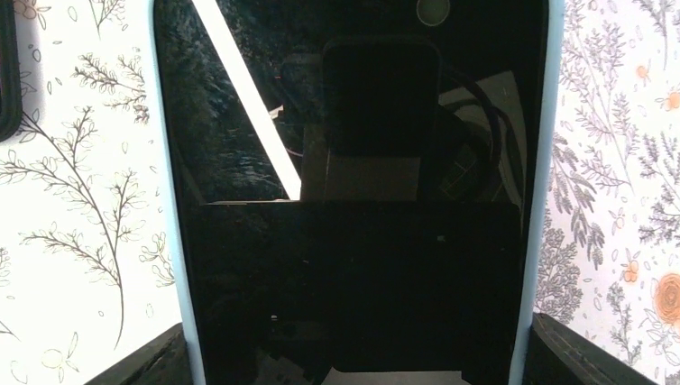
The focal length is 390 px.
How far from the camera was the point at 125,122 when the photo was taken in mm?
180

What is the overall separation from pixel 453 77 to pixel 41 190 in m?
0.181

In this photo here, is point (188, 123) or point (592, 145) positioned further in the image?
point (592, 145)

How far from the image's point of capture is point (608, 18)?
0.275 m

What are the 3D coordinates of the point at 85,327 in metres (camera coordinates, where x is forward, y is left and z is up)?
(0.173, 0.114, -0.060)

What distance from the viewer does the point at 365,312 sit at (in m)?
0.077

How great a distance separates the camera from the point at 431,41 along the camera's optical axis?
0.217ft

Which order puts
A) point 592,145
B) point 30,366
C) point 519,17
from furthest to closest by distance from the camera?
point 592,145
point 30,366
point 519,17

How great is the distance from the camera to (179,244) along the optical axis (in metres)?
0.076

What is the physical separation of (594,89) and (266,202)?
0.287m

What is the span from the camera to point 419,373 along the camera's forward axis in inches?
3.14

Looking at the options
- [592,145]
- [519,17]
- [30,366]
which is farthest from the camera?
[592,145]

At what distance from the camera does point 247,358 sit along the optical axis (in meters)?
0.080

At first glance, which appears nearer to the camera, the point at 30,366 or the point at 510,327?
the point at 510,327

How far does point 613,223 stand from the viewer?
0.275 metres

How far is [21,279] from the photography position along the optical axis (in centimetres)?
16.7

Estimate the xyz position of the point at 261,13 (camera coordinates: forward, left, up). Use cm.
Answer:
(6.6, 1.3, 3.0)

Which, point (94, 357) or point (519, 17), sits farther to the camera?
point (94, 357)

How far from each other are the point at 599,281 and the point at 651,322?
0.067m

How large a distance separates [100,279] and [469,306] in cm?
16.7

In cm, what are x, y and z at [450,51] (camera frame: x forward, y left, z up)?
(6.7, -1.9, 2.4)

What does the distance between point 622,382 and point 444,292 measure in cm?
3.2

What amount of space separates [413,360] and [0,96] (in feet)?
0.611
